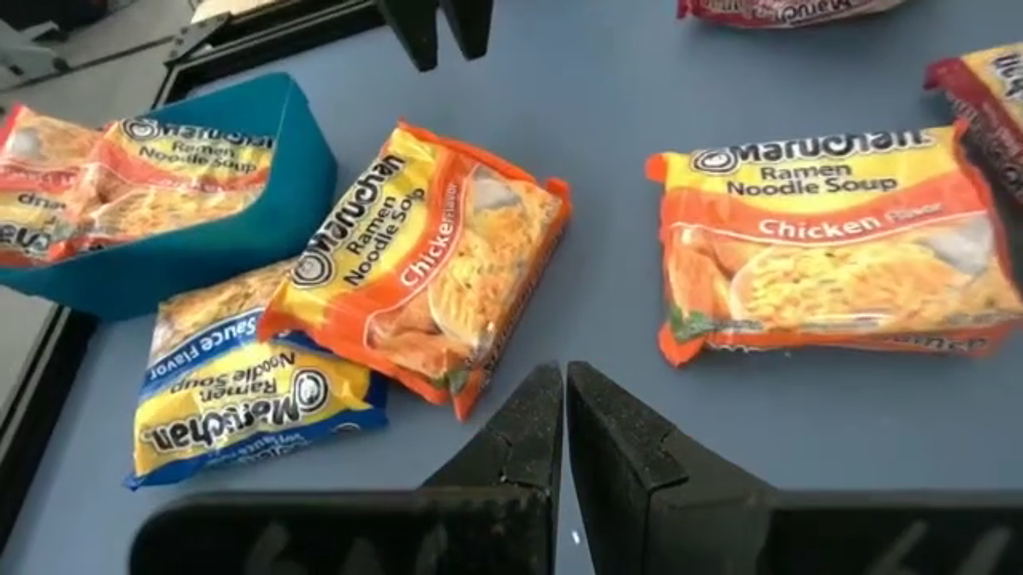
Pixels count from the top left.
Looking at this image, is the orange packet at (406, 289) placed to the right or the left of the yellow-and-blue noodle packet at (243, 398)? Right
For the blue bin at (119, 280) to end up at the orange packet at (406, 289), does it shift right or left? Right
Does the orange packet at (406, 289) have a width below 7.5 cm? No
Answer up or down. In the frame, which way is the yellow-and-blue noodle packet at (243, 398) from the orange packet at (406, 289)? Down
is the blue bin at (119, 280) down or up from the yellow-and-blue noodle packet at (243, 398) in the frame Up
